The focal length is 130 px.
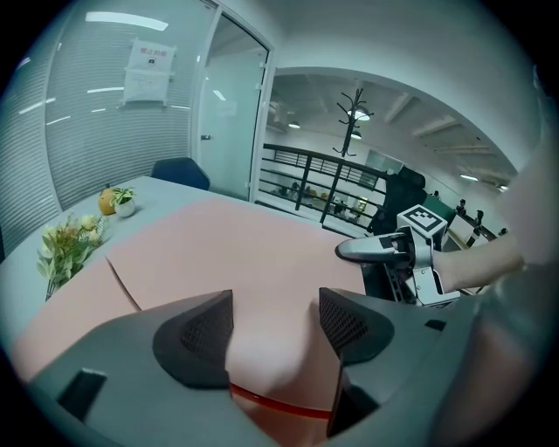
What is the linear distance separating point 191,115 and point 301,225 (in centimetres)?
134.9

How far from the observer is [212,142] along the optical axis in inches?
68.21

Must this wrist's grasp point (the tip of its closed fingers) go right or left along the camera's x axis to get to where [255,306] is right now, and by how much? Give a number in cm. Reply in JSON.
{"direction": "left", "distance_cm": 2.6}

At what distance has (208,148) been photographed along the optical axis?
1796 mm

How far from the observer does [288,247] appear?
0.456 feet

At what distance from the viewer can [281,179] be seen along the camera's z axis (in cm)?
219.3

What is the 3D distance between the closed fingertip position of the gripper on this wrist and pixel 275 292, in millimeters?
12

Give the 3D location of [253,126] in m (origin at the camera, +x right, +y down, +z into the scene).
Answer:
(-0.334, -1.368, 1.534)

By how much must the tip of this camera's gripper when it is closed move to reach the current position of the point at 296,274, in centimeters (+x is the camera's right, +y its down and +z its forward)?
(0.9, -0.8, 0.8)

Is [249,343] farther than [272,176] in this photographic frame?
No

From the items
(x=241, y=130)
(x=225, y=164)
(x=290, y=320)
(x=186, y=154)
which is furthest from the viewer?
(x=225, y=164)

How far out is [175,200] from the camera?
0.366 metres

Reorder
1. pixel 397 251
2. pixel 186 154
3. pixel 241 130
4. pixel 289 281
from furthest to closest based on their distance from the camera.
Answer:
pixel 241 130
pixel 186 154
pixel 397 251
pixel 289 281

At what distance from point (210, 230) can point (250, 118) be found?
2.012m

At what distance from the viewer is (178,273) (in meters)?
0.100

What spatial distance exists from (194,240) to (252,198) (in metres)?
2.071

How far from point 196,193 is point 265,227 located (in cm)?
41.5

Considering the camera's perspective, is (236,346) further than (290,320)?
No

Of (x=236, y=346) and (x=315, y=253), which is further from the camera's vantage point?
(x=315, y=253)

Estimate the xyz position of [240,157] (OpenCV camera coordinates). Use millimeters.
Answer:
(-558, -1022, 1794)

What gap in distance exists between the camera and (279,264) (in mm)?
124

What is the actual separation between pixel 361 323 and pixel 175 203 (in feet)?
1.587

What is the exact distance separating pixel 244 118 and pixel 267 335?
2145mm

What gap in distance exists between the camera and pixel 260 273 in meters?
0.114

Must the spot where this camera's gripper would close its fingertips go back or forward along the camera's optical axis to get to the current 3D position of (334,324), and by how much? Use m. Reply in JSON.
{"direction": "back", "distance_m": 0.042}

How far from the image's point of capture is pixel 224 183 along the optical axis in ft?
6.760

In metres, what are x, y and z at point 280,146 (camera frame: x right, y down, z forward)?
(0.037, -1.182, 1.772)
